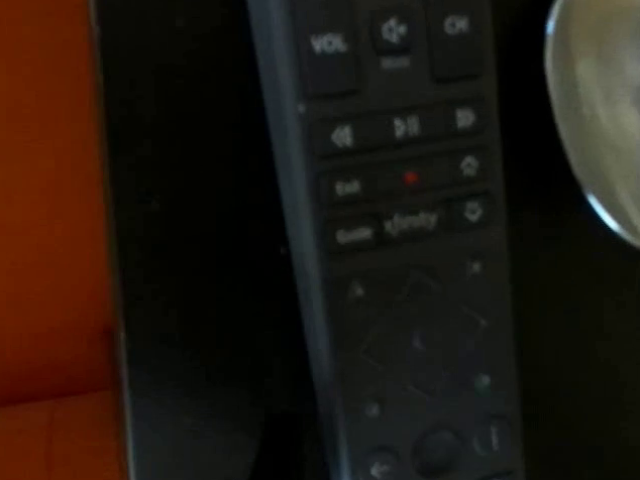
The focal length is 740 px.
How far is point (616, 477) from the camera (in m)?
0.22
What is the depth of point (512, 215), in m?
0.18
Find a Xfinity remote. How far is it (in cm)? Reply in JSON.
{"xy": [377, 62], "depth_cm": 13.4}
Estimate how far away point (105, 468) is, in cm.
55.6
